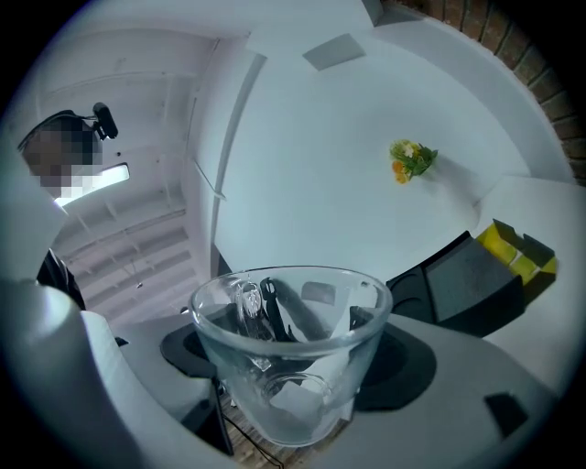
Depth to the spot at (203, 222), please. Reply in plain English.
That's 1.82 meters.

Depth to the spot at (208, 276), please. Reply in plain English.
That's 3.20 meters.

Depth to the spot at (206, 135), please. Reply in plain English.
That's 1.06 meters.

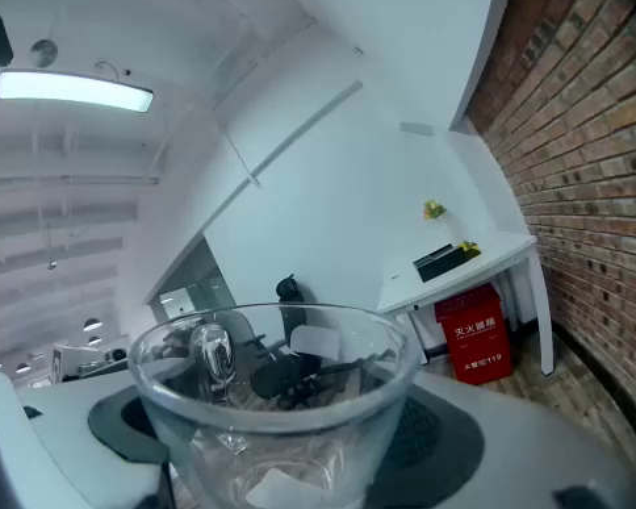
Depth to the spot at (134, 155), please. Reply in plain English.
That's 1.80 meters.

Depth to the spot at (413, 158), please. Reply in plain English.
That's 1.27 meters.

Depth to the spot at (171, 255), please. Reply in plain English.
That's 2.49 meters.

